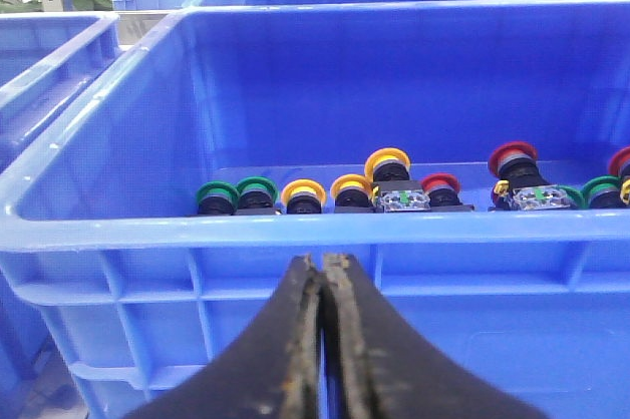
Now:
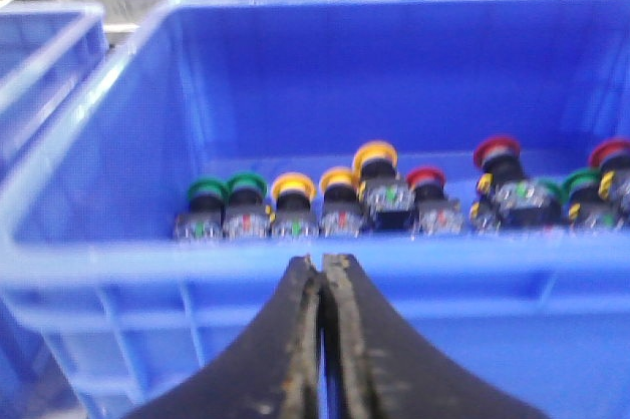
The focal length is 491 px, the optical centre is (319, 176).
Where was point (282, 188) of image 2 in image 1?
[293, 192]
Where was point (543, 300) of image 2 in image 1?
[574, 279]
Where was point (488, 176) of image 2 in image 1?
[503, 183]
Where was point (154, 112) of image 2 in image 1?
[166, 111]
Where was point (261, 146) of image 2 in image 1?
[271, 154]
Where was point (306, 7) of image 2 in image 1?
[319, 12]
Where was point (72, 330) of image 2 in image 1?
[74, 309]
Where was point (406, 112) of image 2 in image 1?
[419, 120]
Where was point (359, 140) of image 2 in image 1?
[371, 148]
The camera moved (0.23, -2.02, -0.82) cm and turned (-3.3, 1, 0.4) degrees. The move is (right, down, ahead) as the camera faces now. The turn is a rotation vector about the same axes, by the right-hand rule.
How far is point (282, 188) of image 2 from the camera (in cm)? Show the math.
In image 1: (293, 192)
Lens distortion: small
With the camera's turn undone = (293, 192) rotated by (3.3, -1, -0.4) degrees = (284, 164)
Parallax in y = 164 - 188 = -24 px
Pixels from centre = 164 - 176 = -12 px
Depth = (focal length · move down - pixels from centre · move ahead) / parallax = (491 · (-2.02) - (-12) · (-0.82)) / (-24) = (-991.82 - 9.84) / (-24) = -1001.66 / (-24) = 41.7 cm
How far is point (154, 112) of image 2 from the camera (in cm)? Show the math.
In image 1: (166, 111)
Lens distortion: small
With the camera's turn undone = (166, 111) rotated by (3.3, -1, -0.4) degrees = (155, 83)
Parallax in y = 83 - 112 = -29 px
Pixels from centre = 83 - 176 = -93 px
Depth = (focal length · move down - pixels from centre · move ahead) / parallax = (491 · (-2.02) - (-93) · (-0.82)) / (-29) = (-991.82 - 76.26) / (-29) = -1068.08 / (-29) = 36.8 cm
